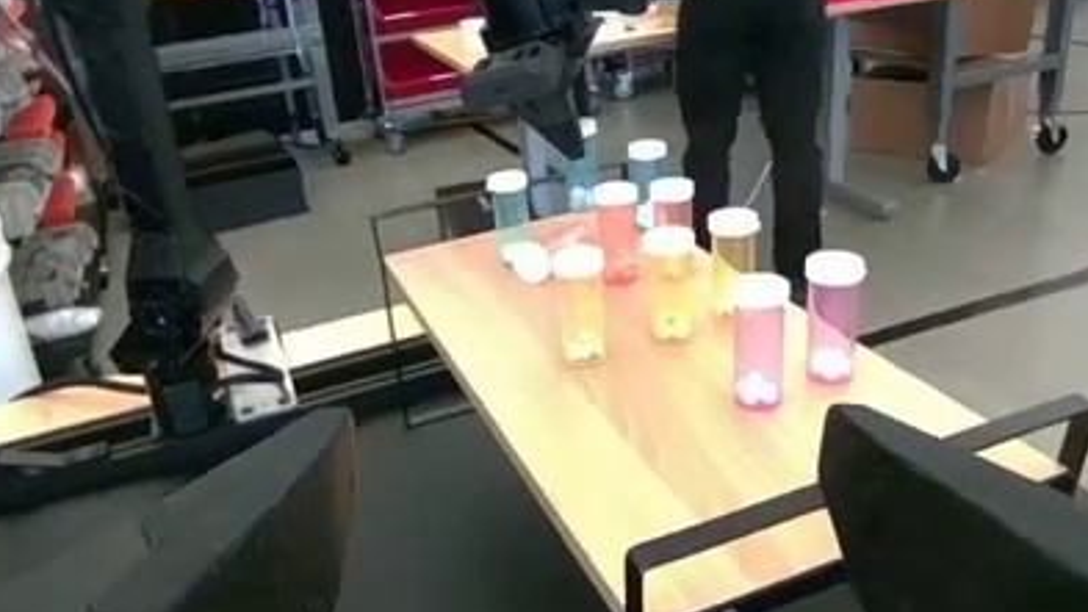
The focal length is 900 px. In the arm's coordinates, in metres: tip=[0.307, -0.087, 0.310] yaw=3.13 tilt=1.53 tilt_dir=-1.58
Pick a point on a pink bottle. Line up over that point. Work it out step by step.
Pink bottle: at (831, 267)
Spot straight below the gripper: below the picture
Offset right in the picture: about 0.134 m
Offset up in the picture: about 0.298 m
Picture right, in the arm's axes = (cos(yaw), sin(yaw)) = (cos(3.13), sin(3.13)) = (-1.000, 0.012)
Picture up, in the arm's axes = (-sin(yaw), cos(yaw)) = (-0.012, -1.000)
Move = offset right * picture right + offset up * picture up = 0.134 * (-1.000, 0.012) + 0.298 * (-0.012, -1.000) = (-0.138, -0.296) m
Target = tip + move = (0.307, -0.087) + (-0.138, -0.296) = (0.169, -0.383) m
Length of the move = sqrt((-0.138)^2 + (-0.296)^2) = 0.327 m
Lined up to begin with (within 0.02 m)? 0.327 >= 0.02, so no
